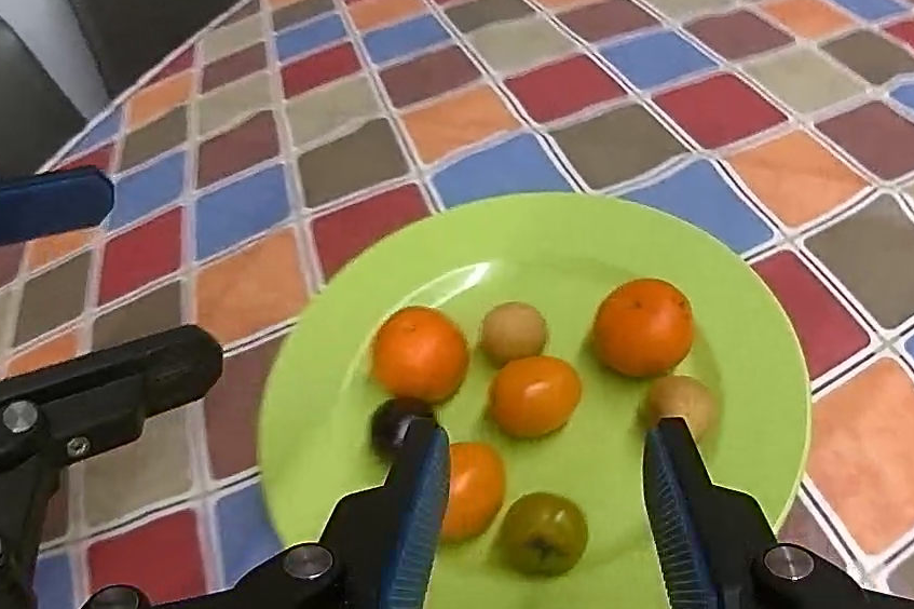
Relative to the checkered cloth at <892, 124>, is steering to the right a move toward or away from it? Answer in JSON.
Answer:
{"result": "toward"}
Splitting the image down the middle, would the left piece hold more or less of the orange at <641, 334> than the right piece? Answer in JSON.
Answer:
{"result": "less"}
